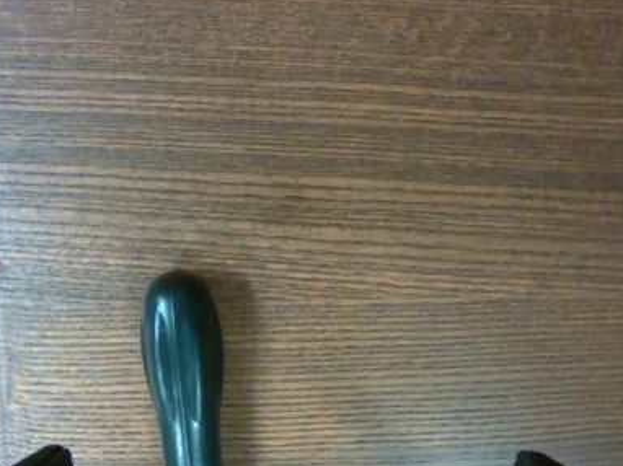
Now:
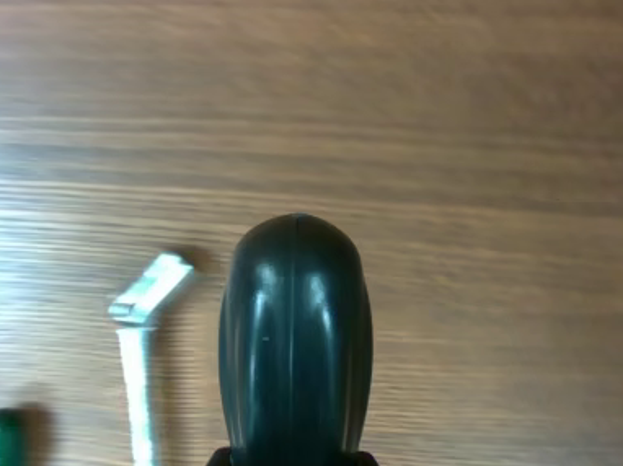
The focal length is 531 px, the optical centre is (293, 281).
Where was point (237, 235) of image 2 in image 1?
[9, 223]
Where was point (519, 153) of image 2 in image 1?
[368, 104]
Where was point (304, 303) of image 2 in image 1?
moved
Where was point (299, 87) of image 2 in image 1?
[79, 22]
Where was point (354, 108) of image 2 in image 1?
[154, 49]
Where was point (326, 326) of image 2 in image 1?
moved
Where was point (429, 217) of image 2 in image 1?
[259, 189]
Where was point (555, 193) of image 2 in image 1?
[414, 153]
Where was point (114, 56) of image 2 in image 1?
out of view
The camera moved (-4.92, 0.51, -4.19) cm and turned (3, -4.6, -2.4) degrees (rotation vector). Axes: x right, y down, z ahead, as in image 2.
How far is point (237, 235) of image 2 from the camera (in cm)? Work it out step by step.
In image 1: (9, 223)
Lens distortion: small
With the camera's turn undone = (9, 223) rotated by (-3, 4.6, 2.4) degrees = (65, 242)
Shift in x = 65 - 237 = -172 px
Pixels from centre = 65 - 293 = -228 px
Depth = (focal length × move right - pixels from centre × move ahead) / shift = (531 × (-4.92) - (-228) × (-4.19)) / (-172) = (-2612.52 - 955.32) / (-172) = -3567.84 / (-172) = 20.7 cm
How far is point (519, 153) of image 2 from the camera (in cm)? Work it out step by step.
In image 1: (368, 104)
Lens distortion: small
With the camera's turn undone = (368, 104) rotated by (-3, 4.6, 2.4) degrees = (417, 136)
Shift in x = 417 - 519 = -102 px
Pixels from centre = 417 - 293 = 124 px
Depth = (focal length × move right - pixels from centre × move ahead) / shift = (531 × (-4.92) - 124 × (-4.19)) / (-102) = (-2612.52 - (-519.56)) / (-102) = -2092.96 / (-102) = 20.5 cm
